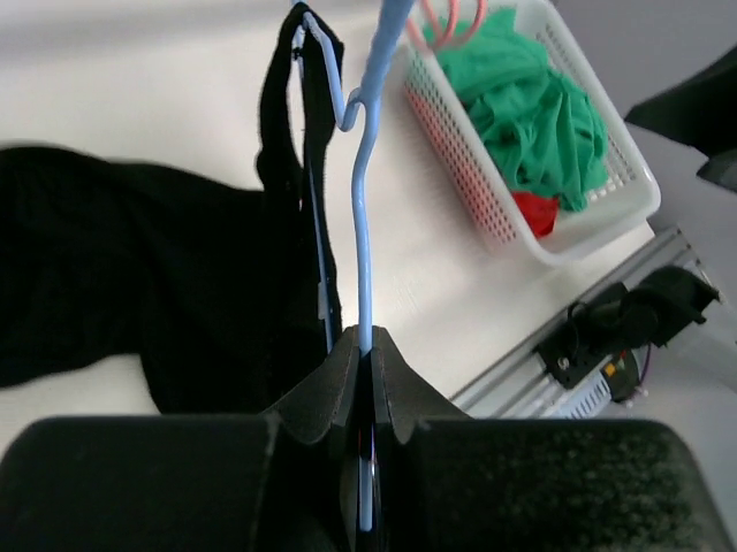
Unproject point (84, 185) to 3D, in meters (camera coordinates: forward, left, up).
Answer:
(0.406, 0.260, 0.089)

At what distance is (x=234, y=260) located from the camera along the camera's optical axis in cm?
43.5

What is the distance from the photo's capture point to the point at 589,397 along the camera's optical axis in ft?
1.904

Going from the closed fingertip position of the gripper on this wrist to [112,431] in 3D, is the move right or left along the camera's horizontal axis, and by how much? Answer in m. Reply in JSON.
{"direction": "left", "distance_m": 0.018}

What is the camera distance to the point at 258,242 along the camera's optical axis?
449mm

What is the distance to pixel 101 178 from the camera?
1.340 feet

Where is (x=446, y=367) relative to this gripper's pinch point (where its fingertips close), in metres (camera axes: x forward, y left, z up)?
(0.361, -0.086, -0.078)

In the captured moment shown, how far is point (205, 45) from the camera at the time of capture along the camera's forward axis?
510 mm

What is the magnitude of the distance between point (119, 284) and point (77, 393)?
9.6 cm

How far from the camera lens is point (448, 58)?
516mm

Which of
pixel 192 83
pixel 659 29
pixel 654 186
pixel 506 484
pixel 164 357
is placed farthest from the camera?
pixel 659 29

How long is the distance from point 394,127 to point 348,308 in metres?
0.254

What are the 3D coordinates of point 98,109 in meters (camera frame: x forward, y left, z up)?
(0.442, 0.270, 0.172)

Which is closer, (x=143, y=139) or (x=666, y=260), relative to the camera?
(x=143, y=139)

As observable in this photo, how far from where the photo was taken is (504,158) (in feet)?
1.705

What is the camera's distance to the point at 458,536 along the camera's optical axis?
2.9cm

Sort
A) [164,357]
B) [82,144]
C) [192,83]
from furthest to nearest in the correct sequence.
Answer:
[192,83] > [82,144] > [164,357]

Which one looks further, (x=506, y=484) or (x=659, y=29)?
(x=659, y=29)

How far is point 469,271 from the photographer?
562 millimetres

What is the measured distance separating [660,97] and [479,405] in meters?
0.344

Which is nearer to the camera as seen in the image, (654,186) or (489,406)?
(489,406)

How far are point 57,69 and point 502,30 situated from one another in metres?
0.504

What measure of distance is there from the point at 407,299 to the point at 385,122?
0.768ft

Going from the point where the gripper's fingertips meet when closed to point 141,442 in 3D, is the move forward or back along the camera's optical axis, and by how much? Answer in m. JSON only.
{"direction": "back", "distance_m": 0.117}

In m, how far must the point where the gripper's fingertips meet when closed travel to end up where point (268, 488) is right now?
0.113

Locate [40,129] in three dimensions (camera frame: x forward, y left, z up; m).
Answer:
(0.416, 0.308, 0.144)

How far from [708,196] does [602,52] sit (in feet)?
0.942
